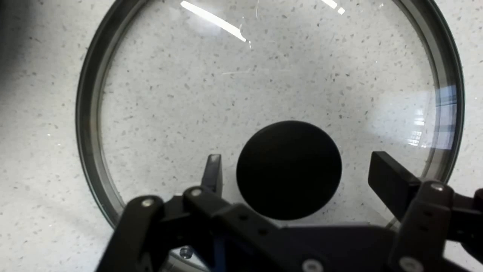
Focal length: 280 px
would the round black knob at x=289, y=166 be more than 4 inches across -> nope
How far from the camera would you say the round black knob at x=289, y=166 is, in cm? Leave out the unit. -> 14.7
